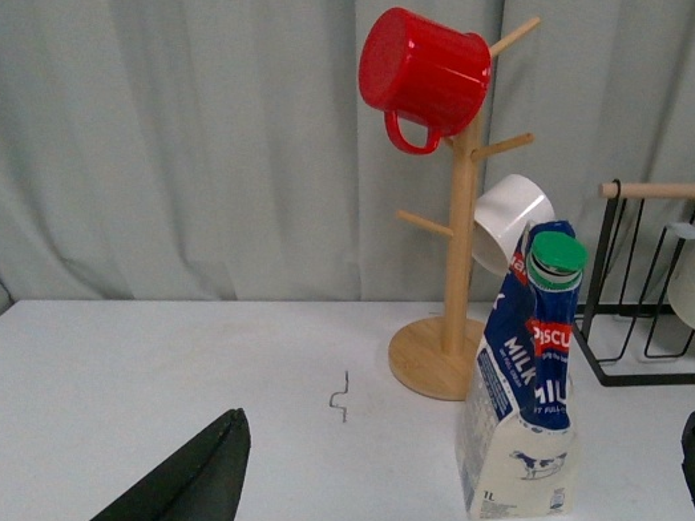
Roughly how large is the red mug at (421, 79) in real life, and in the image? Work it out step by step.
Real span ~ 8.5 cm
Edge pixels: (398, 148), (440, 24)
Span in pixels = sqrt((440 - 398)**2 + (148 - 24)**2) = 131 px
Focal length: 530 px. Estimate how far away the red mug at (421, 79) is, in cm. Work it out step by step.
Depth = focal length * real span / span in pixels = 530 * 8.5 / 131 = 34.4 cm
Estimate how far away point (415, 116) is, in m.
0.370
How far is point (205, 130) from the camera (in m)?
0.487
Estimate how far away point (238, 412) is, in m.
0.097
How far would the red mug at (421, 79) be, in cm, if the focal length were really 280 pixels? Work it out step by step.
Depth = focal length * real span / span in pixels = 280 * 8.5 / 131 = 18.2 cm
